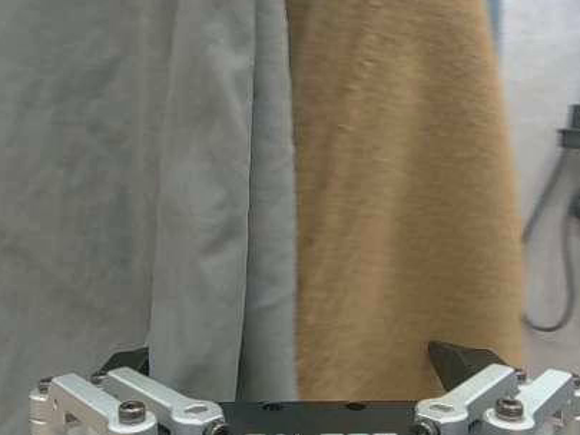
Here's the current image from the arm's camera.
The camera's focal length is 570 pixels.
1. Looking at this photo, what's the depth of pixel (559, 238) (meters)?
1.48 metres
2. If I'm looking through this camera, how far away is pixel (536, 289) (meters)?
1.51 metres
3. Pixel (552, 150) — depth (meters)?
1.48 metres
